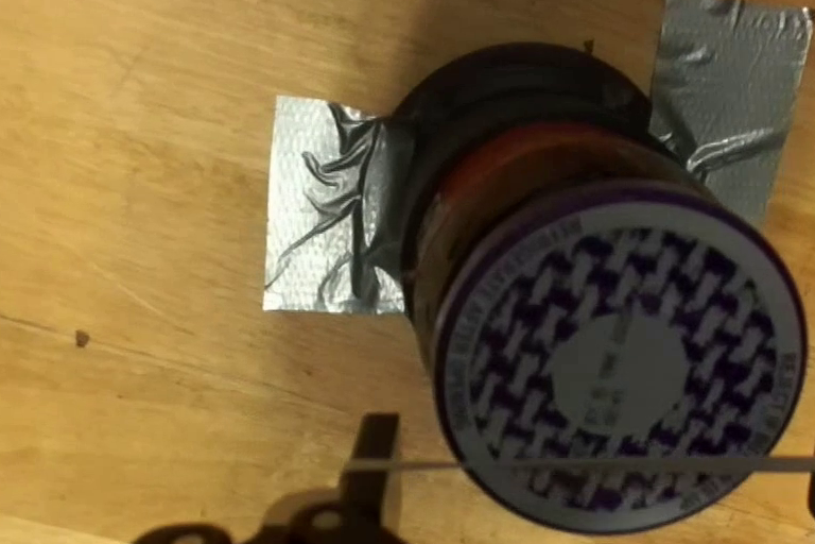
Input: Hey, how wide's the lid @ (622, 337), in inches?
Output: 2.6 in.
